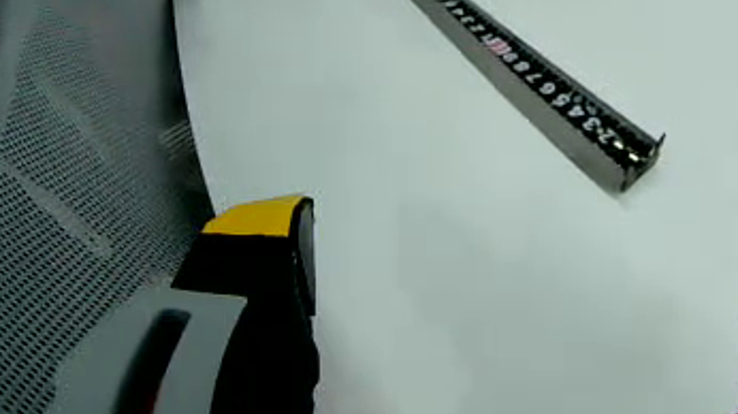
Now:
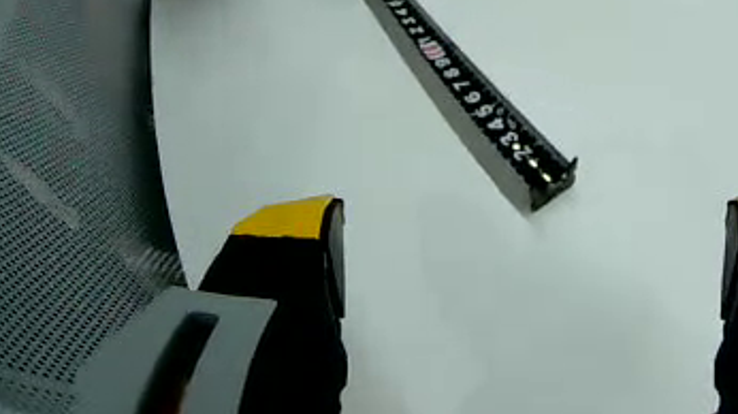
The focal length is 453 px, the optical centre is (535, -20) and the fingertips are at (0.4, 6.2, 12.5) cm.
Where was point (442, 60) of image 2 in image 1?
[509, 55]
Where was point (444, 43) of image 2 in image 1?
[509, 39]
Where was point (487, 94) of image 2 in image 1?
[562, 84]
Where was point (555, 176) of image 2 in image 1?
[642, 155]
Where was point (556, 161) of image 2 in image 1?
[641, 141]
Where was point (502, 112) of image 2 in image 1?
[579, 99]
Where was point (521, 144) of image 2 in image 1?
[604, 127]
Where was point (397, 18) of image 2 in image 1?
[455, 17]
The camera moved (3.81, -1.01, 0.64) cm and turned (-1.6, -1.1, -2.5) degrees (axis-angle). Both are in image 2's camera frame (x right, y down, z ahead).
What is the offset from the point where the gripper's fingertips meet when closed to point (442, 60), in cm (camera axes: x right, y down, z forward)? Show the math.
Same point in image 1: (509, 55)
Lens distortion: small
Without the rotation = (509, 55) rotated by (1.6, 1.1, 2.5) degrees = (515, 41)
Shift in x = 515 - 442 = 73 px
Pixels from centre = 515 - 535 = -20 px
Depth = (focal length * move right - pixels from centre * move ahead) / shift = (453 * 3.81 - (-20) * 0.64) / 73 = (1725.93 - (-12.8)) / 73 = 1738.73 / 73 = 23.8 cm
Right of the camera = (x - centre x) * depth / focal length = (442 - 535) * 23.8 / 453 = -4.9 cm
Down from the camera = (y - centre y) * depth / focal length = (60 - (-20)) * 23.8 / 453 = 4.2 cm
Offset = (right, down, depth) - fingertips = (-4.9, 4.2, 23.8) - (0.4, 6.2, 12.5) = (-5.3, -2.0, 11.3) cm
Is that point where the fingertips would close? no
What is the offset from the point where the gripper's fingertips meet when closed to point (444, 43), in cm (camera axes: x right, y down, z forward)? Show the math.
Same point in image 1: (509, 39)
Lens distortion: small
Without the rotation = (509, 39) rotated by (1.6, 1.1, 2.5) degrees = (516, 25)
Shift in x = 516 - 444 = 72 px
Pixels from centre = 516 - 535 = -19 px
Depth = (focal length * move right - pixels from centre * move ahead) / shift = (453 * 3.81 - (-19) * 0.64) / 72 = (1725.93 - (-12.16)) / 72 = 1738.09 / 72 = 24.1 cm
Right of the camera = (x - centre x) * depth / focal length = (444 - 535) * 24.1 / 453 = -4.8 cm
Down from the camera = (y - centre y) * depth / focal length = (43 - (-20)) * 24.1 / 453 = 3.4 cm
Offset = (right, down, depth) - fingertips = (-4.8, 3.4, 24.1) - (0.4, 6.2, 12.5) = (-5.2, -2.8, 11.6) cm
Is that point where the fingertips would close? no
